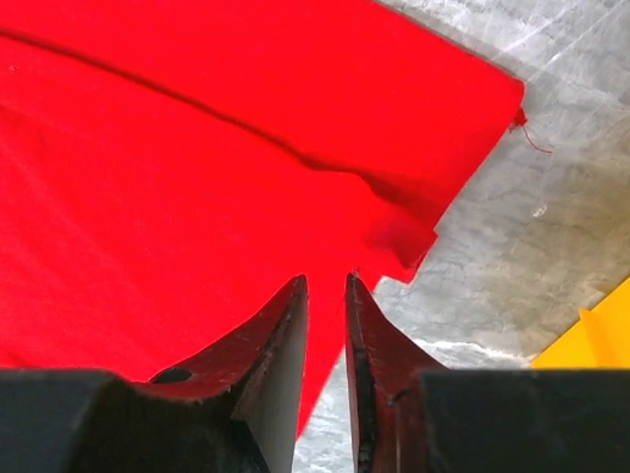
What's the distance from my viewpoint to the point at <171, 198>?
Approximately 20.0 centimetres.
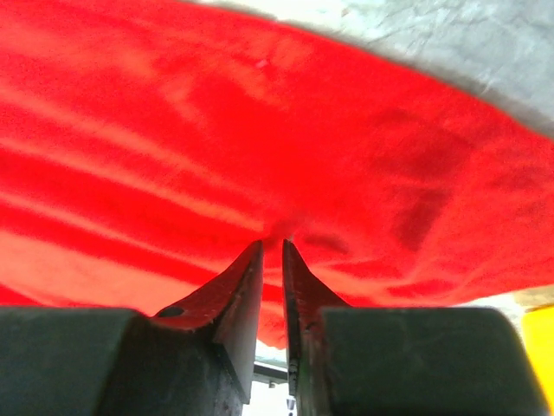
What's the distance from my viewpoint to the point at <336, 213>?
Approximately 13.0 centimetres.
